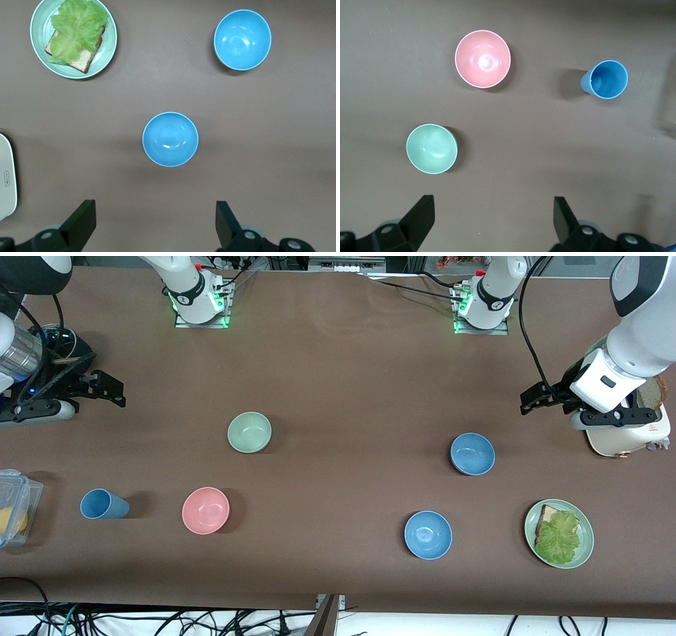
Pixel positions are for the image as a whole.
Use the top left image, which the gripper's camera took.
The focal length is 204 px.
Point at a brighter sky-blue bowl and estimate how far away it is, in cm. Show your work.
Pixel: (243, 39)
Endpoints: (213, 40), (271, 40)
Apparent span = 271 - 213 = 58 px
Real span ≈ 13.4 cm
Depth = focal length * real span / apparent span = 204 * 13.4 / 58 = 47.1 cm
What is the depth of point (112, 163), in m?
0.543
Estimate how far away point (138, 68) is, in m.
0.509
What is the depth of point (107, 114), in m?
0.524
